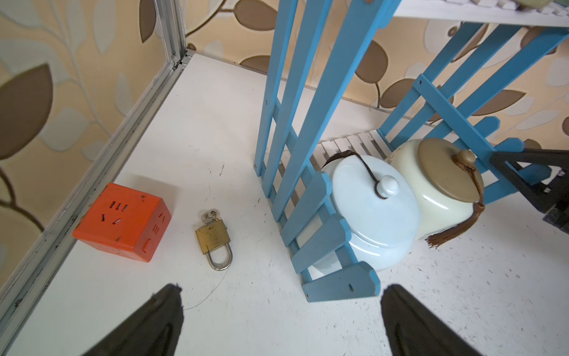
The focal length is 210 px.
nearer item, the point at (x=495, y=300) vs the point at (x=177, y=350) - the point at (x=177, y=350)
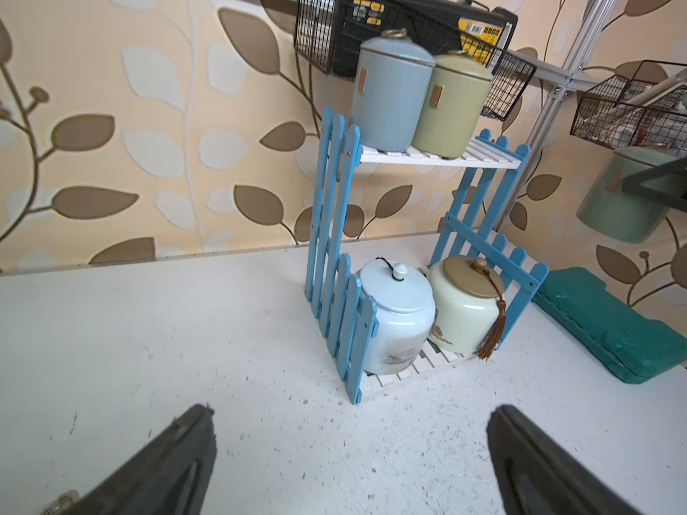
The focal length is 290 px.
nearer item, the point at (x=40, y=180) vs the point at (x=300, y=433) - the point at (x=300, y=433)
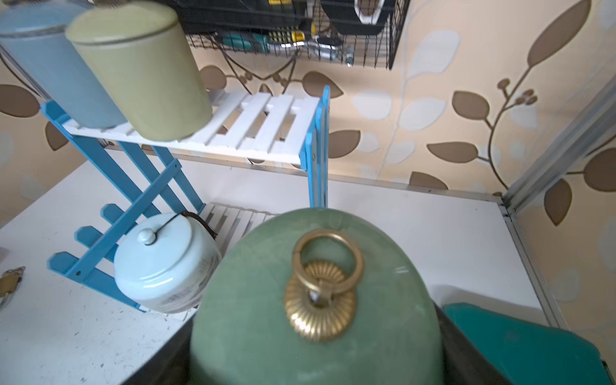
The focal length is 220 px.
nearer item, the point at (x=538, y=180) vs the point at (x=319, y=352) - the point at (x=319, y=352)
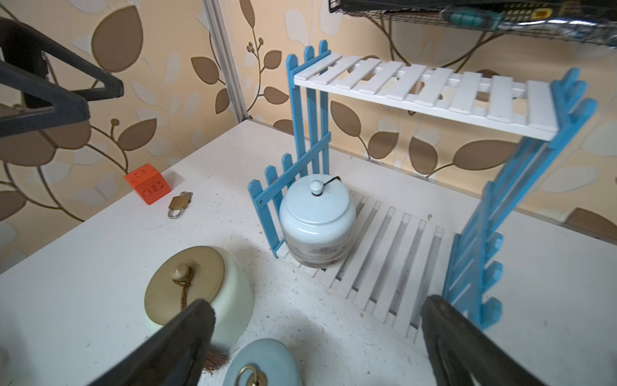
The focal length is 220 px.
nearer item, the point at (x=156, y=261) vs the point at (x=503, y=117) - the point at (x=503, y=117)
